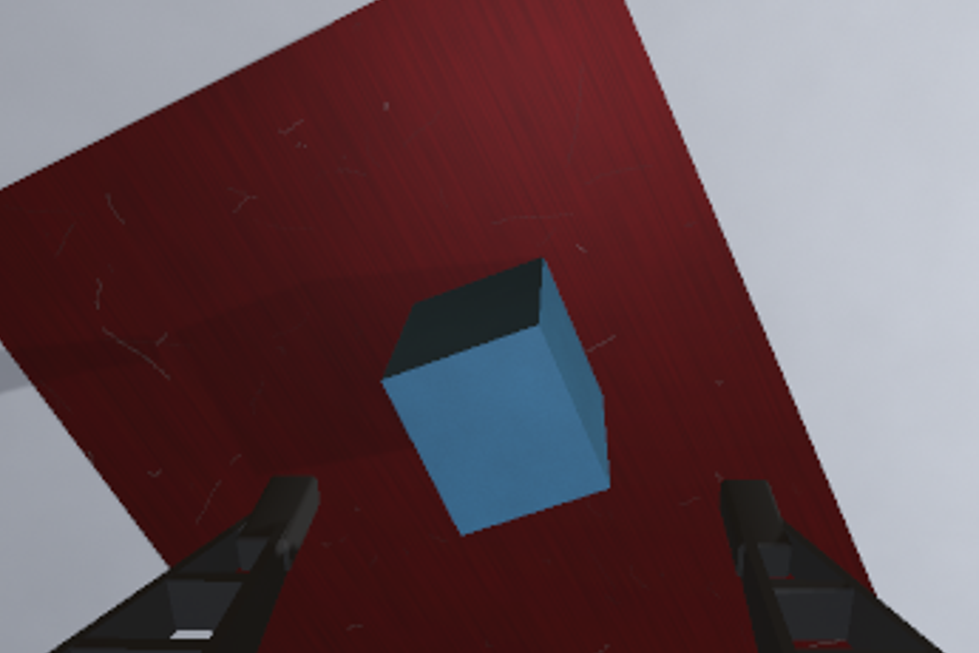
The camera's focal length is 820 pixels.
Tool tip up/down in camera frame to the spot at 725,242: Up
sideways offset of the block @ 500,398 from fingertips: 0.3 inches left
end effector tip to the spot at 952,495 distance: 7.7 inches
the spot at 725,242 horizontal side vs hand: Right
fingertip approach offset of the block @ 500,398: 2.2 inches
the spot at 725,242 depth along approach from fingertips: 4.2 inches
